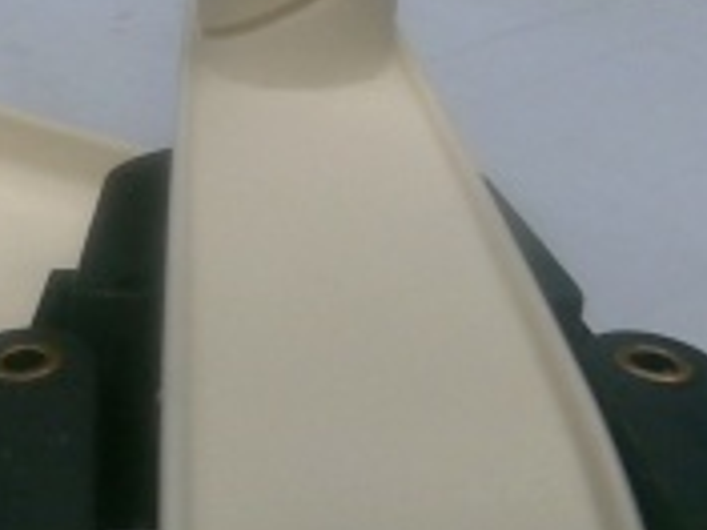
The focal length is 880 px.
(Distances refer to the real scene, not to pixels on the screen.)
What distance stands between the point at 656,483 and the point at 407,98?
0.06 meters

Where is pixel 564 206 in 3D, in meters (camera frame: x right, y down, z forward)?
(0.057, -0.017, 0.253)

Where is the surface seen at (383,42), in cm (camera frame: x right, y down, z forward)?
(0.4, -2.9, 11.4)

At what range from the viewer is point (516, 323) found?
3.08 inches

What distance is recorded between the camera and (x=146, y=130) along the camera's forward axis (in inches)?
10.13

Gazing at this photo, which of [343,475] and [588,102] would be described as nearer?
[343,475]

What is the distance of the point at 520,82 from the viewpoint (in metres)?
0.31

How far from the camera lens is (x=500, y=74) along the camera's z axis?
0.31 meters

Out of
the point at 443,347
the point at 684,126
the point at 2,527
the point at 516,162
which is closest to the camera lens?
the point at 2,527

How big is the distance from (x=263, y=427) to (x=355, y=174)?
0.112ft

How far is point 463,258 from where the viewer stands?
8.4 centimetres

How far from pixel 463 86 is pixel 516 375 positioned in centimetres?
23.8

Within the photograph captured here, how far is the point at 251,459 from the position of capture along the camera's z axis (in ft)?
0.22

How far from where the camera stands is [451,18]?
340mm

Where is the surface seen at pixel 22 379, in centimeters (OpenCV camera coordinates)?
(-2.7, 0.9, 6.8)

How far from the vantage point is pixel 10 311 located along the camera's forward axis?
193 millimetres

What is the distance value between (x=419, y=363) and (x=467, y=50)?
0.867 ft

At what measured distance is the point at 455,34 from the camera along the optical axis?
1.083 feet

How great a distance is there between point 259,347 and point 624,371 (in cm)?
3.0

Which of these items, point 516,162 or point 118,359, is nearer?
point 118,359

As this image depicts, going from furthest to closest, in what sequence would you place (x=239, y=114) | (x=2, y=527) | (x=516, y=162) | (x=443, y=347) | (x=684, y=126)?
(x=684, y=126), (x=516, y=162), (x=239, y=114), (x=443, y=347), (x=2, y=527)

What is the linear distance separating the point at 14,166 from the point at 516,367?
0.604 feet

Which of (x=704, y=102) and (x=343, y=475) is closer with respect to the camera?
(x=343, y=475)
